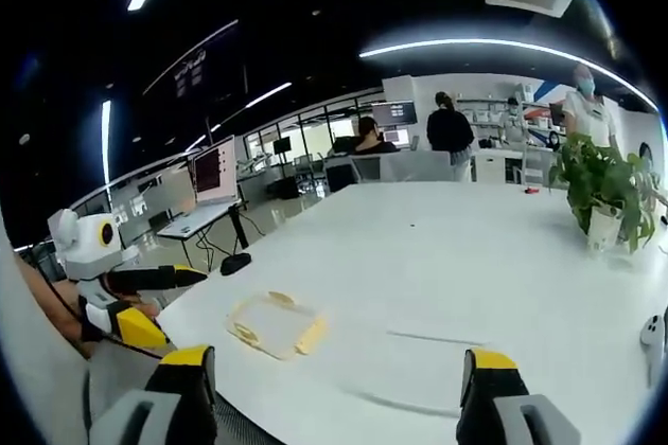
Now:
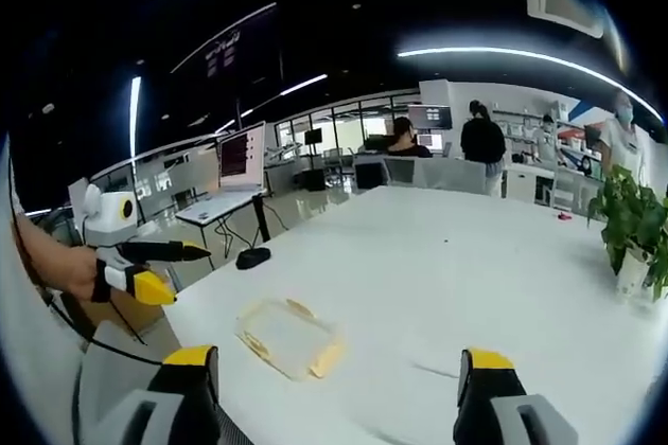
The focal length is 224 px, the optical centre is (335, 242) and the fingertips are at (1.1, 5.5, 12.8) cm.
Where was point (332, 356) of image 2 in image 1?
[316, 334]
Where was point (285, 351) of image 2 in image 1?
[273, 336]
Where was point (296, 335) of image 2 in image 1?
[281, 322]
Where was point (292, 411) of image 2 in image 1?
[283, 387]
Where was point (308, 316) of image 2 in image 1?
[290, 304]
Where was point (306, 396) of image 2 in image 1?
[294, 372]
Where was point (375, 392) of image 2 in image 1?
[358, 360]
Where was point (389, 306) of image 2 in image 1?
[365, 287]
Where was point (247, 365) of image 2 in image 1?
[239, 353]
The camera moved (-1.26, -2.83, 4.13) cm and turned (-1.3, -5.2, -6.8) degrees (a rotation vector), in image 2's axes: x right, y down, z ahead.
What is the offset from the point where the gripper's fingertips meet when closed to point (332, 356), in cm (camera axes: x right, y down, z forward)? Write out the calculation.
Match in image 1: (316, 334)
Lens distortion: too large to triangulate
Depth by eye ~ 28.3 cm
Right of the camera ~ -0.3 cm
Down from the camera ~ 15.8 cm
From the fingertips = (right, down, depth) - fingertips = (-0.3, 15.8, 28.3) - (1.1, 5.5, 12.8) = (-1.4, 10.3, 15.5) cm
Is that point where the fingertips would close? no
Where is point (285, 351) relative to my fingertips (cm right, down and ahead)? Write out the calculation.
Match in image 1: (273, 336)
Lens distortion: too large to triangulate
Depth by eye ~ 30.1 cm
Right of the camera ~ -7.4 cm
Down from the camera ~ 16.2 cm
From the fingertips = (right, down, depth) - fingertips = (-7.4, 16.2, 30.1) - (1.1, 5.5, 12.8) = (-8.5, 10.7, 17.3) cm
Is that point where the fingertips would close? no
